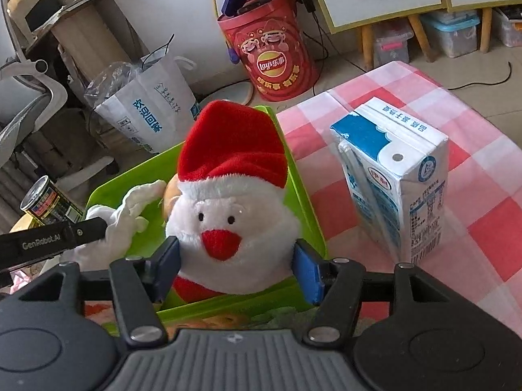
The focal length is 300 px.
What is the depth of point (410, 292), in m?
0.068
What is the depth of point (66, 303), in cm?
6.3
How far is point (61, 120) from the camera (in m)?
1.564
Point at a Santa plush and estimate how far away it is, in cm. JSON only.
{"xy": [231, 221], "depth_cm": 12.7}
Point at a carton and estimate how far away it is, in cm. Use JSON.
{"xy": [395, 159], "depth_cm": 13.4}
